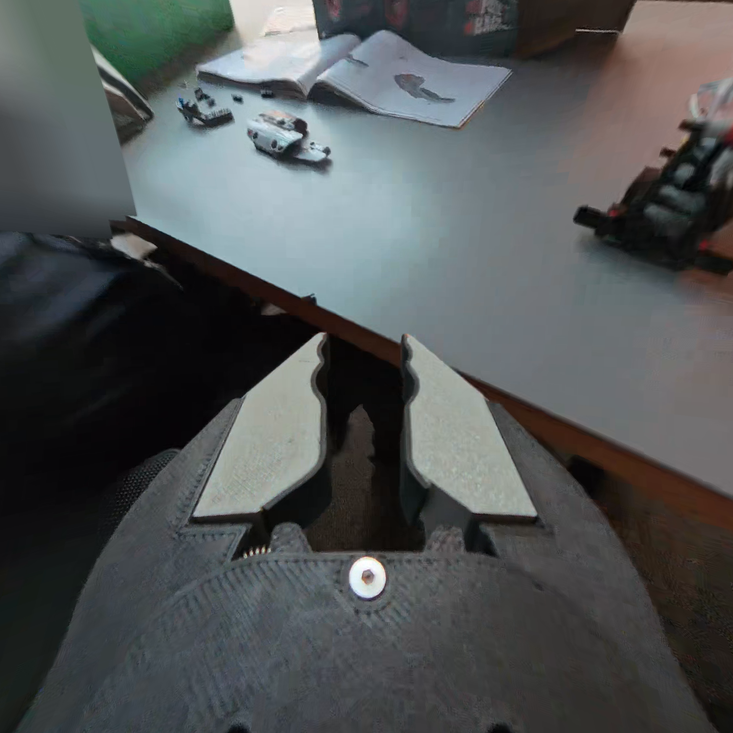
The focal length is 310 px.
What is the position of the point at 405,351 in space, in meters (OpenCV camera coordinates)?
(0.016, -0.006, 0.127)

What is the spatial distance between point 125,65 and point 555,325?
2.065ft

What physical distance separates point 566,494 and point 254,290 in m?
0.25

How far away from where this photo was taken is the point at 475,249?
0.22m

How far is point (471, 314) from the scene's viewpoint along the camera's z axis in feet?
0.63

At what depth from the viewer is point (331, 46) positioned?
0.38 meters

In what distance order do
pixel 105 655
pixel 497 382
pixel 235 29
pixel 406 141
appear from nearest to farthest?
pixel 105 655
pixel 497 382
pixel 406 141
pixel 235 29

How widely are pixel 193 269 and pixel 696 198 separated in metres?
0.51

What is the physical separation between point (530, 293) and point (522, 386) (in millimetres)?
67

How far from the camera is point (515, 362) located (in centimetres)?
17.2

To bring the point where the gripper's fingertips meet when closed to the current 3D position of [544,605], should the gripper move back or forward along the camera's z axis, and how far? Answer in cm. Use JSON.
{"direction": "back", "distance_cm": 10.6}

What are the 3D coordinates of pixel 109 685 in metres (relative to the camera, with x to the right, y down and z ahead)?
(-0.033, 0.041, 0.039)

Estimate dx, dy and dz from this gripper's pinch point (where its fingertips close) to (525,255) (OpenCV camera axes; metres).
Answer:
(0.108, -0.062, 0.056)

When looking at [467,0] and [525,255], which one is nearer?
[525,255]

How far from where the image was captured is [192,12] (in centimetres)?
45.1

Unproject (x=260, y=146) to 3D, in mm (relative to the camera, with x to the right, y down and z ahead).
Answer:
(-106, -221, 308)

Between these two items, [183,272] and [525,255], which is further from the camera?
[183,272]

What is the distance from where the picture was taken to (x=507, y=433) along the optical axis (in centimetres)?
8.3

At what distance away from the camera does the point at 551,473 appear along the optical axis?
0.07 metres

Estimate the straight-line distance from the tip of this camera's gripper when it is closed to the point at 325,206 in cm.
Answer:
16.5

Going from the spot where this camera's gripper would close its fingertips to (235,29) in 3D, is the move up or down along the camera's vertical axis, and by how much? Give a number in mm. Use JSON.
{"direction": "up", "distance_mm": 532}

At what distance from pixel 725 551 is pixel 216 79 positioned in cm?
134.3

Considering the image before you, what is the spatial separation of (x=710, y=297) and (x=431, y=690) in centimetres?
24.8

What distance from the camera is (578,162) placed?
9.76 inches

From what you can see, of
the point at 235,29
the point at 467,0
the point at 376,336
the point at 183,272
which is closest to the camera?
the point at 376,336

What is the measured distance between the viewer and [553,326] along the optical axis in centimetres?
18.0

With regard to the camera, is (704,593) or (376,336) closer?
(376,336)
